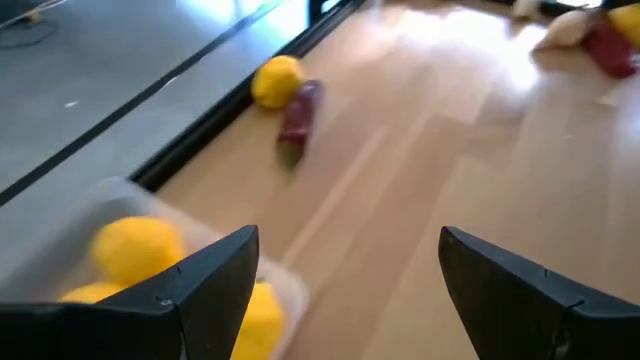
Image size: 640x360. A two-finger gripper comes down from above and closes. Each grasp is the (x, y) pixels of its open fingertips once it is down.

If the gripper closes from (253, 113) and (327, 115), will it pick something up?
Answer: Yes

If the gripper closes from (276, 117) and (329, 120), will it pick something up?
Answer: Yes

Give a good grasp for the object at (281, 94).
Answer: [[246, 109], [324, 117]]

